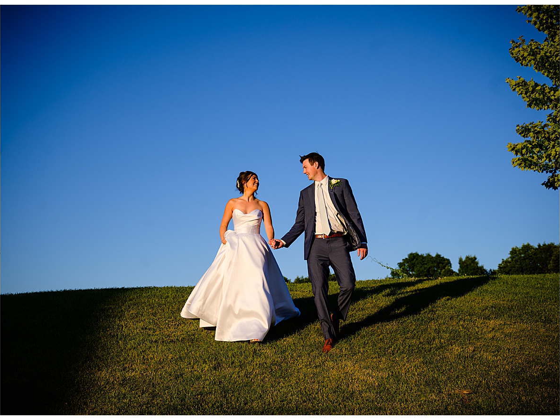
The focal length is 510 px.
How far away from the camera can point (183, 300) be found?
12.6 m

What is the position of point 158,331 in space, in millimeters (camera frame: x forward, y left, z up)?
(9937, 2376, -2381)

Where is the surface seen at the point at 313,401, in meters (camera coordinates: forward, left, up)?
(6.35, -0.42, -2.40)

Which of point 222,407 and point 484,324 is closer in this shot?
point 222,407

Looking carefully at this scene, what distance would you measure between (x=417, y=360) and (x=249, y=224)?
3851 mm

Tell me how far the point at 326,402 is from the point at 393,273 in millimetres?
11672

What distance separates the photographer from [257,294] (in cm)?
900

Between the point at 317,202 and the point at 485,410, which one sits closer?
the point at 485,410

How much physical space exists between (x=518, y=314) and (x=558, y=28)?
42.6 feet

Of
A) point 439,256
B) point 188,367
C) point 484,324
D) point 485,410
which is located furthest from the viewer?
point 439,256

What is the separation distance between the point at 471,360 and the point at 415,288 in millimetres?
6132

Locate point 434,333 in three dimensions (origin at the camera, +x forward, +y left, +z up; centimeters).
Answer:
(931, -284, -227)

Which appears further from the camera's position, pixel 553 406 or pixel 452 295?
pixel 452 295

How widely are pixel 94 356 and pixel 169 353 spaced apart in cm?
124

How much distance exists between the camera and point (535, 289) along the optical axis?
13680 millimetres

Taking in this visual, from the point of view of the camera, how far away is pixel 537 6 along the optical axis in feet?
61.2

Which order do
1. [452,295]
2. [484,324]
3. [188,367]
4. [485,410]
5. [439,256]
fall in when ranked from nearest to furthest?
[485,410]
[188,367]
[484,324]
[452,295]
[439,256]

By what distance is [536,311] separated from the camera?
11110 millimetres

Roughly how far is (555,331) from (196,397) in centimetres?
692

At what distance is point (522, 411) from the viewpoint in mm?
5867

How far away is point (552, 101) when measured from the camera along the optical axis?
17.7 meters

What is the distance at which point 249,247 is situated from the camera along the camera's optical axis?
945cm

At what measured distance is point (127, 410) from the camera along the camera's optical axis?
6.25 m
